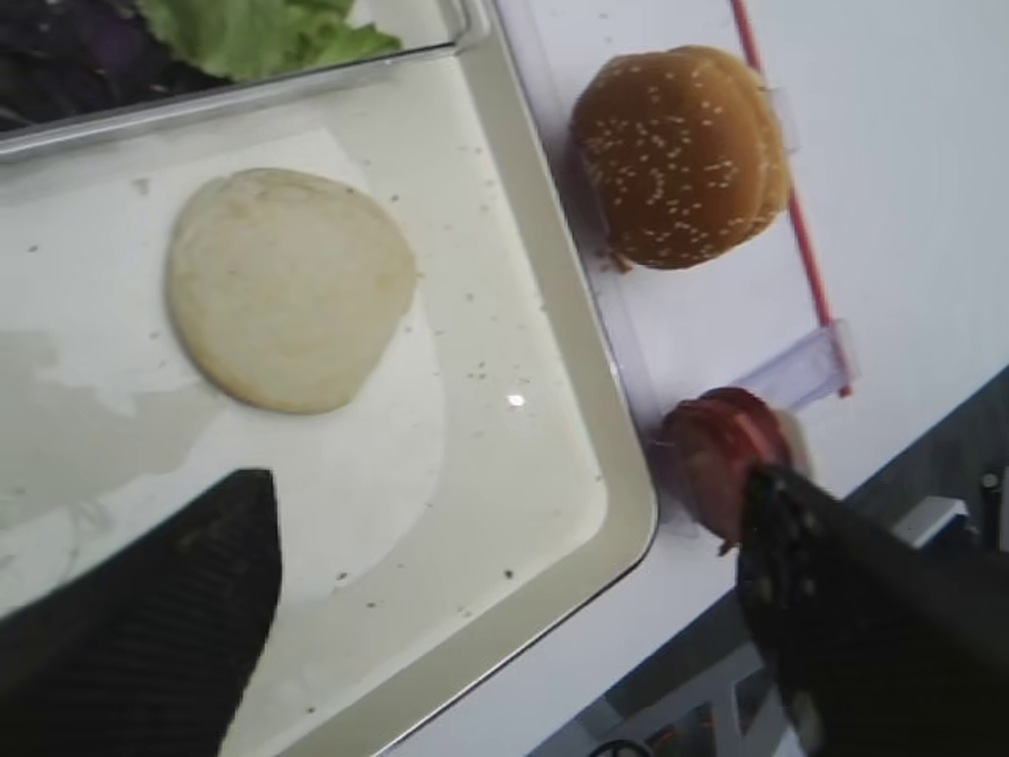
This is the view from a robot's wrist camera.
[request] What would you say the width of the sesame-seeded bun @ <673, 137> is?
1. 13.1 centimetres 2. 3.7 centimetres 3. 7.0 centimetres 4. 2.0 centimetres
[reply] 3
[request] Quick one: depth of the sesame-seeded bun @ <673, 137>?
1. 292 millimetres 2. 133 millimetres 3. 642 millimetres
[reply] 1
